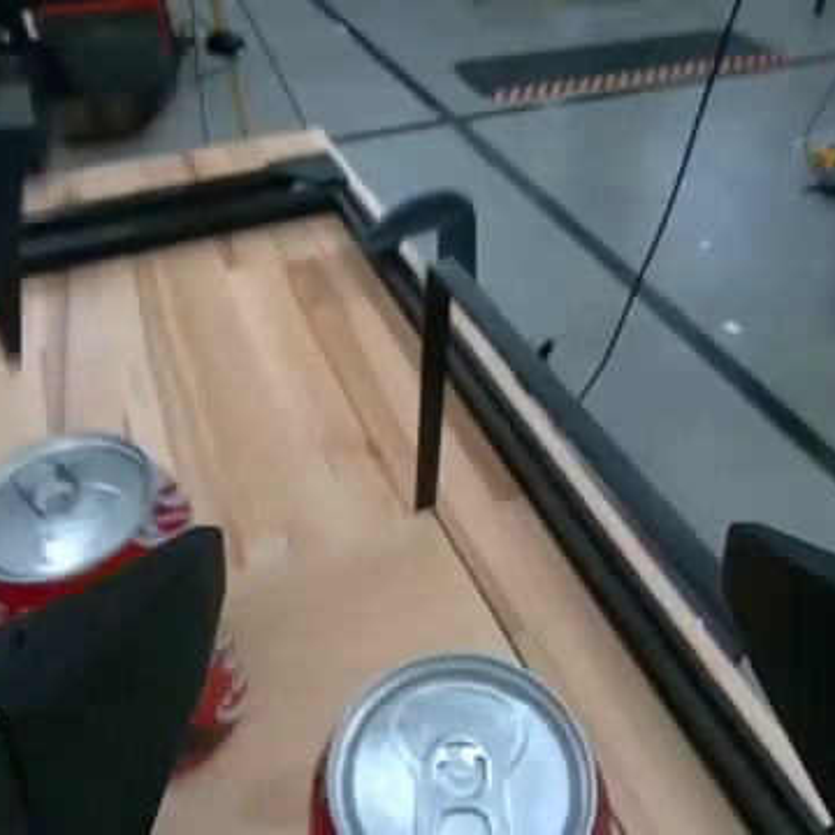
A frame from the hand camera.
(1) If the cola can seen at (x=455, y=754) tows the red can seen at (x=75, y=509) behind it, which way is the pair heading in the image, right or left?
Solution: right
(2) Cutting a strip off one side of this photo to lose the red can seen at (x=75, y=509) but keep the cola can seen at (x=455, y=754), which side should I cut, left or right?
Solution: left
